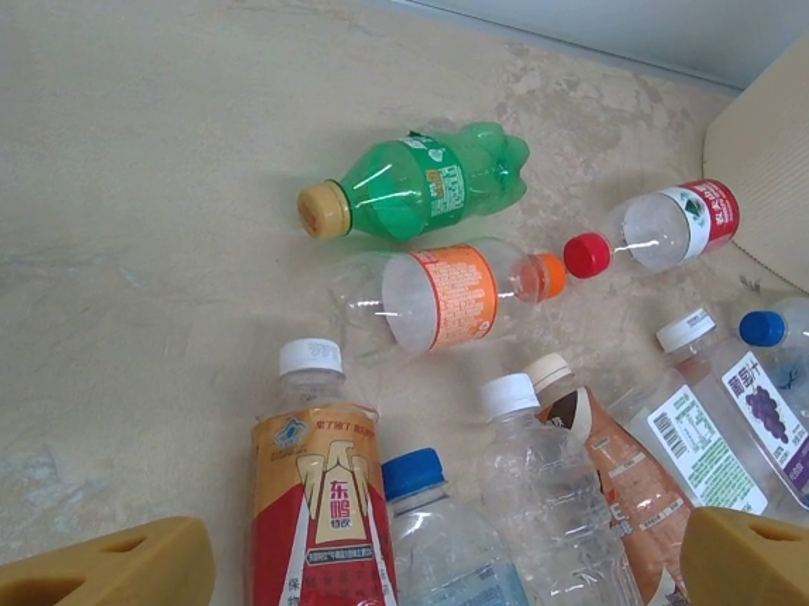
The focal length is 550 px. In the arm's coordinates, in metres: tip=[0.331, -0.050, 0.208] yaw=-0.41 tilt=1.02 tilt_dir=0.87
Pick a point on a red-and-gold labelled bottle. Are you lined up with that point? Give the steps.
Red-and-gold labelled bottle: pixel (316, 529)
Going straight down, the gripper lands at: (285, 586)
Offset right in the picture ≈ 0.009 m
Offset up in the picture ≈ 0.021 m
Picture right, in the arm's axes = (cos(yaw), sin(yaw)) = (cos(-0.41), sin(-0.41)) = (0.917, -0.399)
Picture up, in the arm's axes = (-sin(yaw), cos(yaw)) = (0.399, 0.917)
Move = offset right × picture right + offset up × picture up = 0.009 × (0.917, -0.399) + 0.021 × (0.399, 0.917) = (0.017, 0.016) m
Target = tip + move = (0.331, -0.050) + (0.017, 0.016) = (0.348, -0.034) m
Length of the move = √(0.017² + 0.016²) = 0.023 m
Lined up (within 0.02 m)? 0.023 ≥ 0.02, so no
